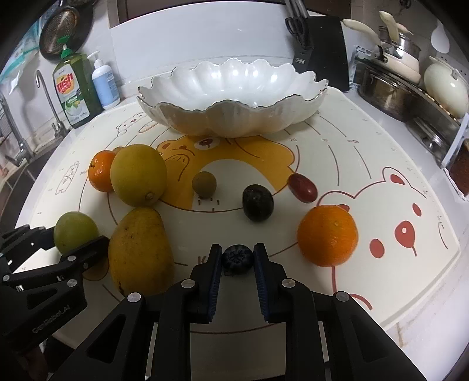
Can I get the width of the red grape, in inches? -> 0.8 inches
The small blueberry or the dark plum, which one's closer? -> the small blueberry
what is distance of the red grape to the camera
Answer in inches. -> 6.0 inches
